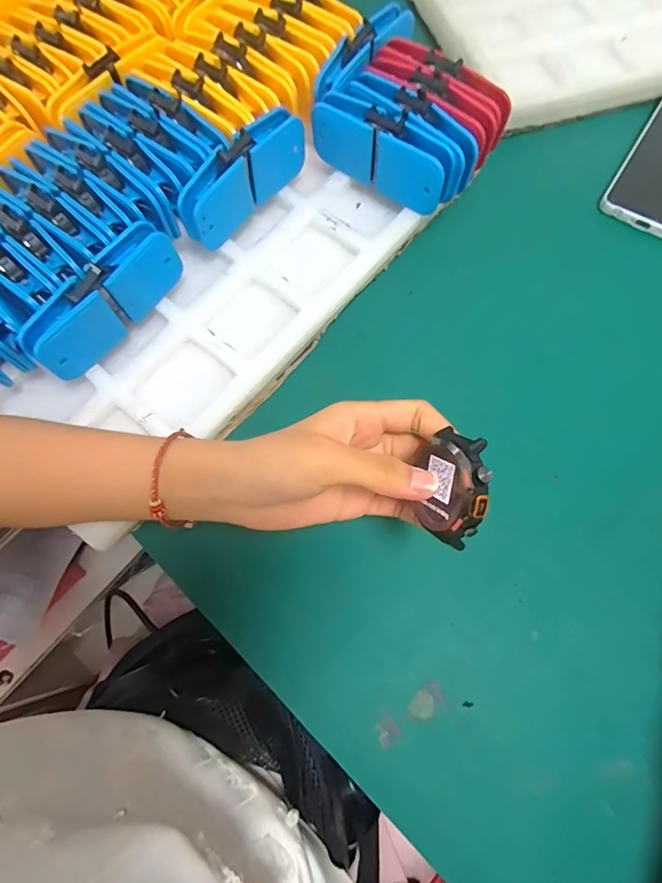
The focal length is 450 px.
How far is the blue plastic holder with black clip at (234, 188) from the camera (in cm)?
33.2
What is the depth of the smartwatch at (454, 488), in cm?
21.2
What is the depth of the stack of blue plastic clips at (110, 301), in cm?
30.0
